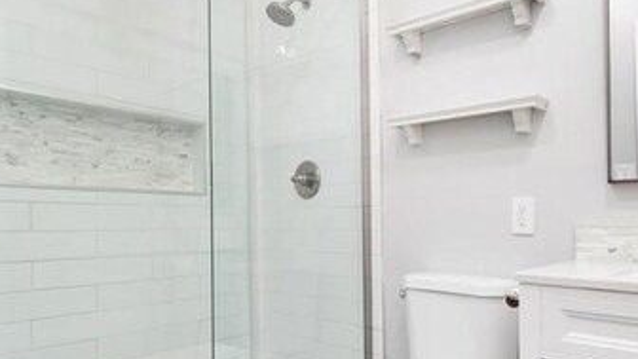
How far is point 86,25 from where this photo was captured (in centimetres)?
206

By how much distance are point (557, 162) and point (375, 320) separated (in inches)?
35.7

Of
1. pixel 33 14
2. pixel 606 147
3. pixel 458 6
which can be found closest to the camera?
pixel 606 147

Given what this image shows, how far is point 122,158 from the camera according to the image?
2107mm

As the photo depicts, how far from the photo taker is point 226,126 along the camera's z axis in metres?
1.73

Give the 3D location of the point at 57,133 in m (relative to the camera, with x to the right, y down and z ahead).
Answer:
(-0.85, -0.14, 1.99)

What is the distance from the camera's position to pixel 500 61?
161 centimetres

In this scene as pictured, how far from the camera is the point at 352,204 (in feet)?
6.49

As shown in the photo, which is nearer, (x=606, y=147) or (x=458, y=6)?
(x=606, y=147)

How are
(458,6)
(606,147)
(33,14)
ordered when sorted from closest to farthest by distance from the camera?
(606,147) < (458,6) < (33,14)

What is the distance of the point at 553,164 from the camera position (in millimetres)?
1456

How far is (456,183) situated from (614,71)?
59 centimetres

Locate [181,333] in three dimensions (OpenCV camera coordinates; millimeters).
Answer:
(-503, 591, 2066)

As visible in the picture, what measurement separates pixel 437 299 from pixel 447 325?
8 centimetres

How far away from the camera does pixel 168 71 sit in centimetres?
220

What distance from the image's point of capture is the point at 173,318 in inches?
81.7

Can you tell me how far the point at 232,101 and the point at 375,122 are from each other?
529 millimetres

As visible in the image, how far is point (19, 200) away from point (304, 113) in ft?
3.03

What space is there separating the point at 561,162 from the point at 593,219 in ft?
0.64

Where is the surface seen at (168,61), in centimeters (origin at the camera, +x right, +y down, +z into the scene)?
(-54, -44, 220)

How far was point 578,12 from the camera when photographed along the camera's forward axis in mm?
1441

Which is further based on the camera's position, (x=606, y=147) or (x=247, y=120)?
(x=247, y=120)
